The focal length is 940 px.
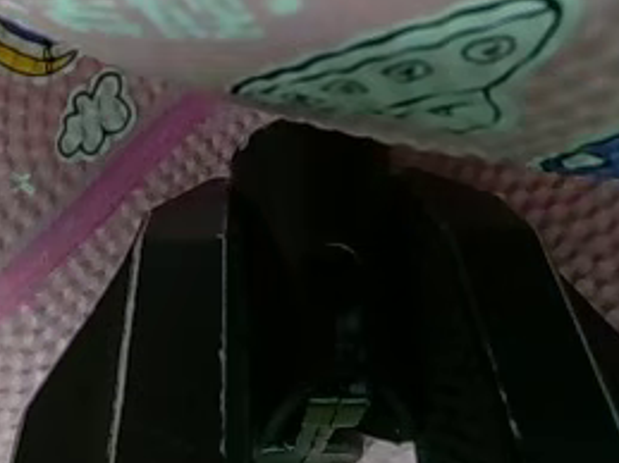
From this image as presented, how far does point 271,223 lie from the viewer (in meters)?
0.09

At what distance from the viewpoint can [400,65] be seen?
2.44 inches

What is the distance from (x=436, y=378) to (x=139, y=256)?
2.6cm

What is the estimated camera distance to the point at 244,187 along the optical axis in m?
0.09

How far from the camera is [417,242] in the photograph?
8.4 centimetres

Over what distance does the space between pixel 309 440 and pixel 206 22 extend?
0.149 ft

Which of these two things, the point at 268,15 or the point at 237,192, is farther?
the point at 237,192

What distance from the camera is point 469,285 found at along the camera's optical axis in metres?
0.07

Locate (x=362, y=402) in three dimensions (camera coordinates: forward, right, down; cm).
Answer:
(8.5, 0.5, 1.5)

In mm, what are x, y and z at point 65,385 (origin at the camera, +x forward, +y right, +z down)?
(67, -17, 11)

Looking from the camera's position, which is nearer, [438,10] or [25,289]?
[438,10]

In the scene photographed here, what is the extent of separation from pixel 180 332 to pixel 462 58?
2.8cm

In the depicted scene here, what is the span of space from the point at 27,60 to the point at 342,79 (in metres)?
0.04

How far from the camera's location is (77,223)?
0.10 metres

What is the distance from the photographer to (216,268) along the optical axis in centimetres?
7.5

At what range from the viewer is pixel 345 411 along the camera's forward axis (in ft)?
0.28
